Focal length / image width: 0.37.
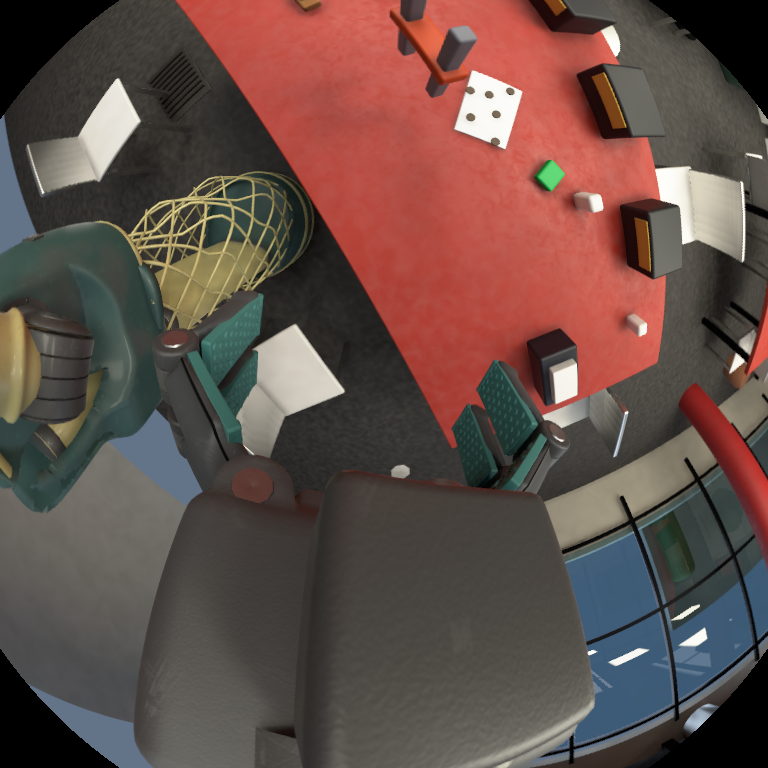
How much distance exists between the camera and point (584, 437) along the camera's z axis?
228.6cm

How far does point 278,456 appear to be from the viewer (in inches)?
96.61

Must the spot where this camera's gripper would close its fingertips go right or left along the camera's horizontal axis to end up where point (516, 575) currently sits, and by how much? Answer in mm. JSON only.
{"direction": "right", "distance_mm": 21}

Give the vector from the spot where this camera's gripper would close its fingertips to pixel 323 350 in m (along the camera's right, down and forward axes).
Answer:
(-0.377, -0.206, 1.609)

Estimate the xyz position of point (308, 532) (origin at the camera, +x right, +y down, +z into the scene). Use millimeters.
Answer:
(-12, 25, 41)

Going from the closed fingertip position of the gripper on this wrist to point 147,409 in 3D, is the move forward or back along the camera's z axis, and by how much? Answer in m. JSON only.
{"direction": "forward", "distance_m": 0.320}

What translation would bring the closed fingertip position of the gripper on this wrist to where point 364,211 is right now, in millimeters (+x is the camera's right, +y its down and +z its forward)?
(-43, -432, 486)

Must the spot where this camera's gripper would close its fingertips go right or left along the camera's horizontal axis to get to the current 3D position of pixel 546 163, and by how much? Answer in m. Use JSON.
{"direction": "right", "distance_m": 0.428}

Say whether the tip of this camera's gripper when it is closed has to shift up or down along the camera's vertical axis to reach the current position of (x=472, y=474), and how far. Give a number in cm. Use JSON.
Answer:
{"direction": "down", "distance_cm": 5.1}

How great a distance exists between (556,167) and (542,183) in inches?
2.69

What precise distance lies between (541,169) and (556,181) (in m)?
0.051

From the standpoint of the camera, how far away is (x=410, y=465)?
8.134ft

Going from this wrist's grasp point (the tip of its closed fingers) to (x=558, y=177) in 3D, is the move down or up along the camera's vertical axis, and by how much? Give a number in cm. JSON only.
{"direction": "up", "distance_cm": 53.5}

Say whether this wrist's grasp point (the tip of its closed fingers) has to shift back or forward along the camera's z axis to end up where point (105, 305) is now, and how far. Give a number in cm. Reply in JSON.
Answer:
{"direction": "forward", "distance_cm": 16.9}

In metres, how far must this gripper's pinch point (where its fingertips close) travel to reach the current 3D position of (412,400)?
1.872

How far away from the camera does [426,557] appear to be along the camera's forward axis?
2.3 centimetres

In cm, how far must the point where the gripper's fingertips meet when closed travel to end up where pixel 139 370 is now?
54.5

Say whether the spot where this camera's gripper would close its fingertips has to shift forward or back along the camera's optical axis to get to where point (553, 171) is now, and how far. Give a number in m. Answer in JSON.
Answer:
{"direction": "forward", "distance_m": 0.351}

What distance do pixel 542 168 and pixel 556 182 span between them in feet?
0.172

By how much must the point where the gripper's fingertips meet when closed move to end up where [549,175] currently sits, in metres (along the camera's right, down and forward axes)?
(0.435, -0.533, 0.360)
